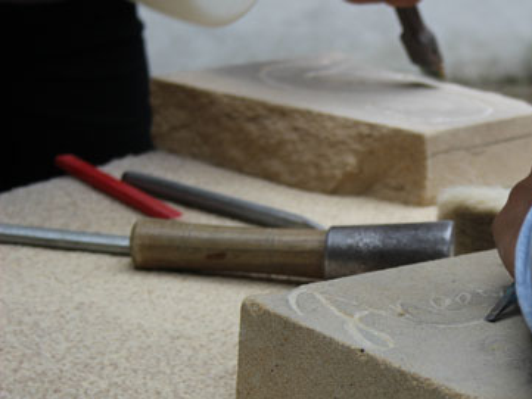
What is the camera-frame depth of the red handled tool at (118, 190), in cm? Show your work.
Edges: (56, 157), (173, 219)
True span parallel to the image plane: about 9.9 cm
Apparent span = sqrt((173 - 56)^2 + (219 - 157)^2) = 132 px
Focal length: about 2220 px
Distance = focal length * true span / apparent span = 2220 * 9.9 / 132 = 166.5 cm
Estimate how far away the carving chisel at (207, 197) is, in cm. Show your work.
Edges: (120, 175), (318, 228)
True span parallel to the image plane: about 15.1 cm
Apparent span = sqrt((318 - 120)^2 + (228 - 175)^2) = 205 px
Distance = focal length * true span / apparent span = 2220 * 15.1 / 205 = 163.5 cm
